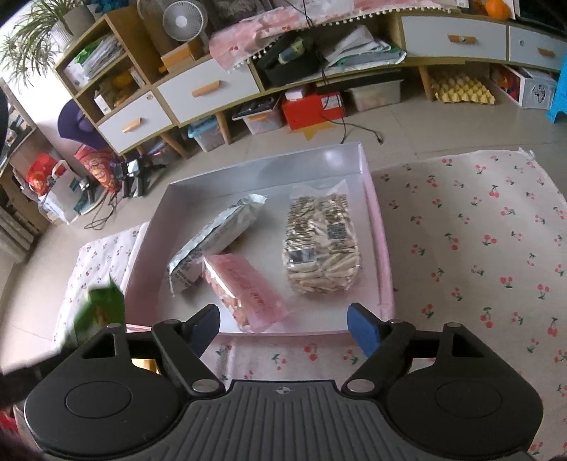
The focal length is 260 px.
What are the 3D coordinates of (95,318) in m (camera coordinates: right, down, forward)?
(-0.127, 0.049, 0.141)

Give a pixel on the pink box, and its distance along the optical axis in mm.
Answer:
[375, 212], 217 mm

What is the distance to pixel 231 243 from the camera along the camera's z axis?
0.964 ft

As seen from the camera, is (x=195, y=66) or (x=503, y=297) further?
(x=195, y=66)

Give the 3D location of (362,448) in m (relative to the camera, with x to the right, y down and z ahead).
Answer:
(0.015, 0.038, 0.037)

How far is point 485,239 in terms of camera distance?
0.653 feet

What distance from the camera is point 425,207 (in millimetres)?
239

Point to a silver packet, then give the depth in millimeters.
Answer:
(216,237), 264 millimeters

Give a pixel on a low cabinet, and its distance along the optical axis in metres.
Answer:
[212, 88], 0.820 metres

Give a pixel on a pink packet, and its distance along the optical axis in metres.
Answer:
[245,287], 0.211 metres

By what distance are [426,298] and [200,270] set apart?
0.216 meters

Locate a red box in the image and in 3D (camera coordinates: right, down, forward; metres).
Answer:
[314,107], at (0.112, -0.513, 0.895)

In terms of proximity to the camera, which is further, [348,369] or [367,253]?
[367,253]

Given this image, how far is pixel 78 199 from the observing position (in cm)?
133.3

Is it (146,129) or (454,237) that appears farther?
(146,129)

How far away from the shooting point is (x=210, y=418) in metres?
0.045

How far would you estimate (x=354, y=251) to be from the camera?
210mm

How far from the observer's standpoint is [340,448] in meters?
0.037

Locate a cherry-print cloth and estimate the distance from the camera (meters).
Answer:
[478, 241], 0.201 meters

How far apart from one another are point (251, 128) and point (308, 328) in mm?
994

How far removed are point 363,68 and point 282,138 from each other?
415 mm

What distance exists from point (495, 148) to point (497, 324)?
2.652ft

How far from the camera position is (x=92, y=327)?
13.6 cm
